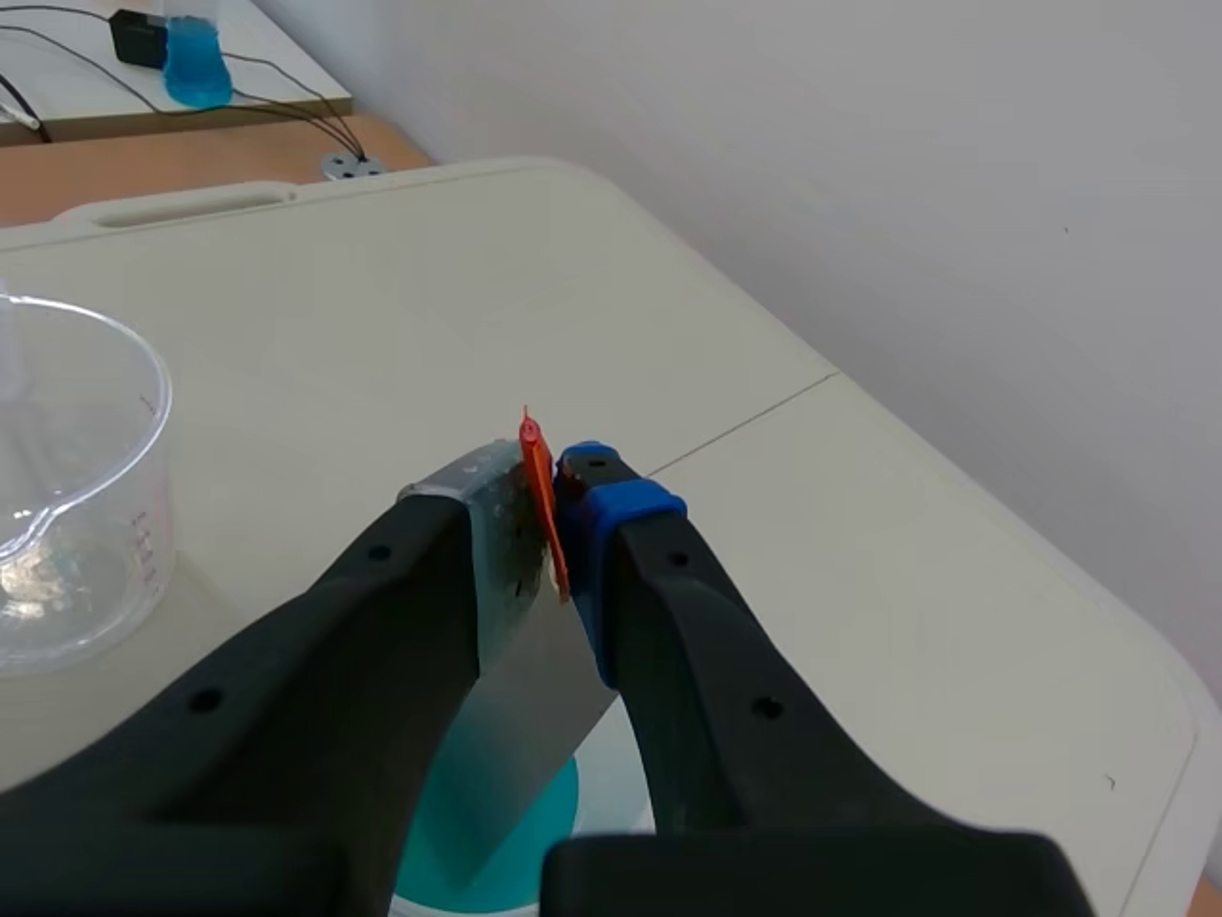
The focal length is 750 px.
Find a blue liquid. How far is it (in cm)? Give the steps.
Pixel: (197, 75)
Endpoints: (167, 63), (222, 63)
Apparent span = 222 - 167 = 55 px
Actual span: about 5.7 cm
Distance = focal length * actual span / apparent span = 750 * 5.7 / 55 = 77.7 cm
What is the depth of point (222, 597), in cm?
26.5
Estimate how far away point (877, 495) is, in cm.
39.4
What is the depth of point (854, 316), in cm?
58.8
